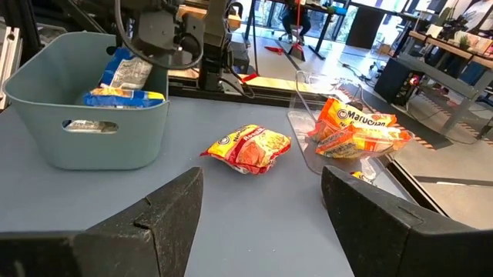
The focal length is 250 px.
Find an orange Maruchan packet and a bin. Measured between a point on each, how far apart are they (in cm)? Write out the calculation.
Orange Maruchan packet: at (249, 148), depth ≈ 39.0 cm
Bin: at (45, 88), depth ≈ 36.0 cm
Difference across the image ≈ 30.9 cm
Depth difference = 39.0 − 36.0 = 3.0 cm
Distance = √(difference across the image² + depth difference²) = √(30.9² + 3.0²) = 31.0 cm
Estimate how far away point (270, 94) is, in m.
0.665
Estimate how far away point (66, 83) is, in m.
0.432
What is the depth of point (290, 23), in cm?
408.6
